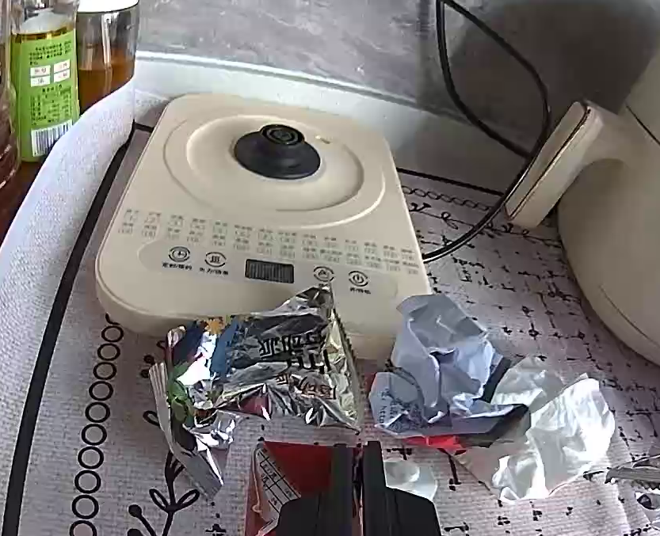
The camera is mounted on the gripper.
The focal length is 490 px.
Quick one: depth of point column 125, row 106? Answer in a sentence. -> It's roughly 0.312 m from the lens.
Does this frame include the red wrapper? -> yes
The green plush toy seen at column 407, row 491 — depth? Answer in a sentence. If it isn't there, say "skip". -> skip
